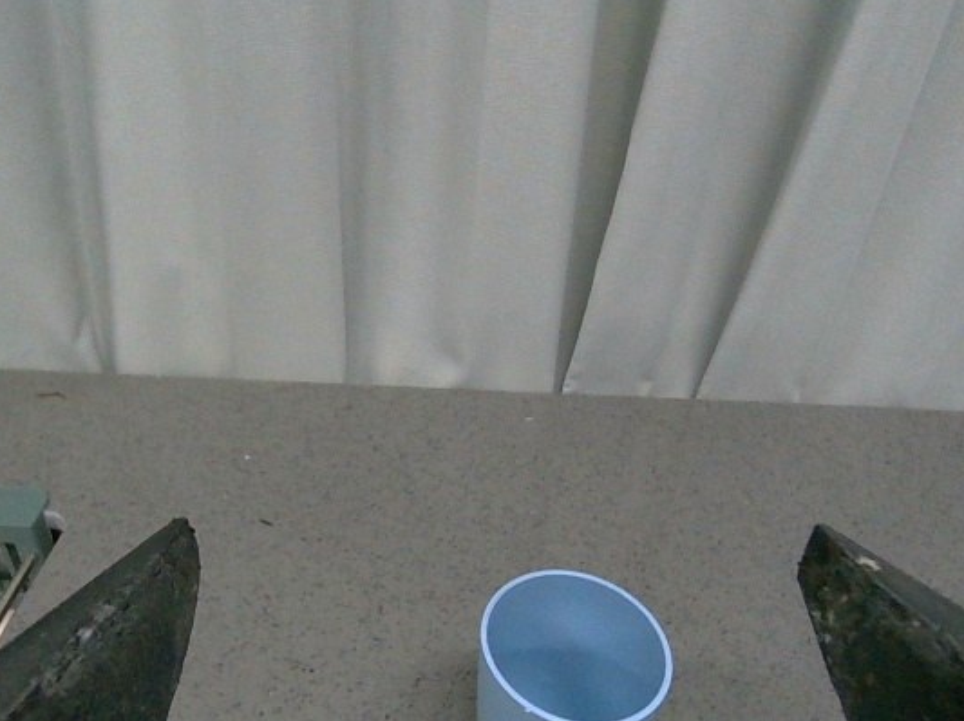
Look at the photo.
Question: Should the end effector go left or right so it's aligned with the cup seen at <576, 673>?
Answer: Going by the photo, right.

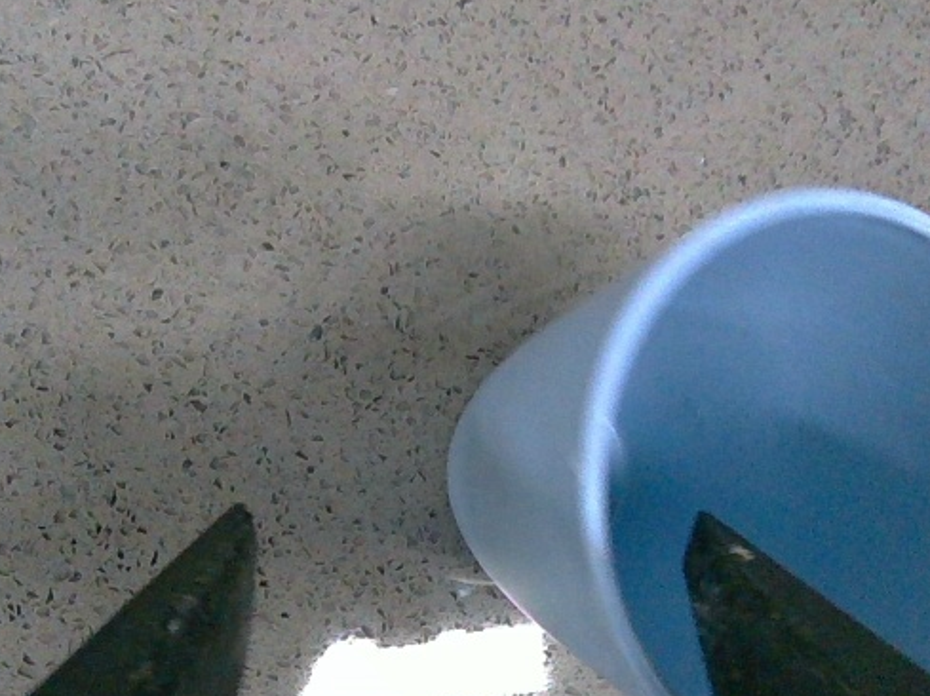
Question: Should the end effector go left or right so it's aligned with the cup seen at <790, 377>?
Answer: Going by the photo, right.

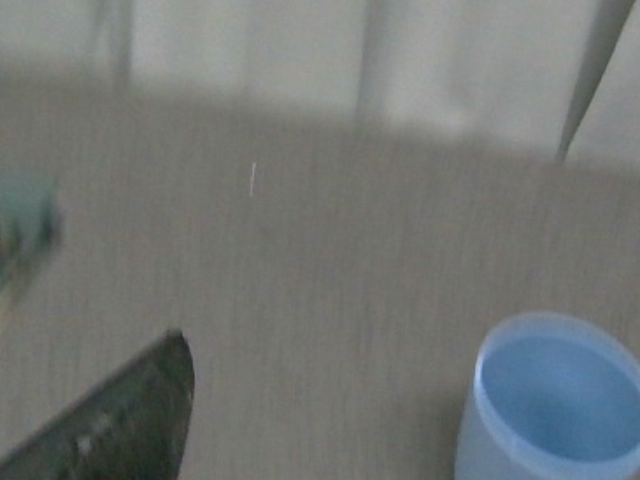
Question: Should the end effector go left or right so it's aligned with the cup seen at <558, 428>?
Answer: Going by the photo, right.

